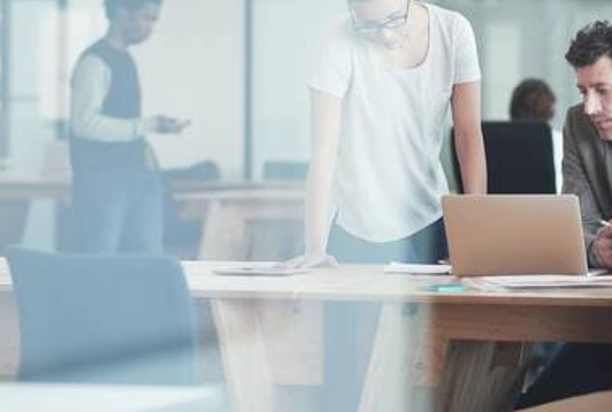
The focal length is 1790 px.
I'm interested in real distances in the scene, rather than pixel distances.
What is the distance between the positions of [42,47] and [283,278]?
8.98 m

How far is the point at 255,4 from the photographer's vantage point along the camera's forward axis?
12.2 metres

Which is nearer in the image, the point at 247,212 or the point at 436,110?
the point at 436,110

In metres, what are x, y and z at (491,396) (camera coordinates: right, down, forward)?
(0.40, 0.41, 3.88)

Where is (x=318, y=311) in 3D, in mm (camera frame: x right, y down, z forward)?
(27, 221, 3786)

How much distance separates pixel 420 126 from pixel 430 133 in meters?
0.03

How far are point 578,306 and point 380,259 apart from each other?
0.91 m

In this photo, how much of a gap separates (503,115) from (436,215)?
7.43 meters

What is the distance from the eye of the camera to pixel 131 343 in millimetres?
3039

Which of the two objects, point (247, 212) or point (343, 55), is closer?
point (343, 55)

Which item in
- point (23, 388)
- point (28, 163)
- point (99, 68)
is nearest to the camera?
point (23, 388)

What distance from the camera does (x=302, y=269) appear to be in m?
3.98

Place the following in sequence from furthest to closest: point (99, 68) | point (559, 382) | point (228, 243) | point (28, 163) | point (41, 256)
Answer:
point (28, 163) → point (228, 243) → point (99, 68) → point (559, 382) → point (41, 256)

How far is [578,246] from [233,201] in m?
4.68

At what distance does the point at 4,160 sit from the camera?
1232cm

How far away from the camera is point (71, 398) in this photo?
7.75 feet

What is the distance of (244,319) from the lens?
368 cm

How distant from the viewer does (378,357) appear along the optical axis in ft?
11.9

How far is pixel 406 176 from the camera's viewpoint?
4263mm

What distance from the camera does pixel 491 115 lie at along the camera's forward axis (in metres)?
11.8

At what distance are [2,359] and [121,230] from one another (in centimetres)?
258

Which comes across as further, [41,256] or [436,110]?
[436,110]

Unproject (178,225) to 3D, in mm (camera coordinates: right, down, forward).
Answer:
(-683, 103, 9618)
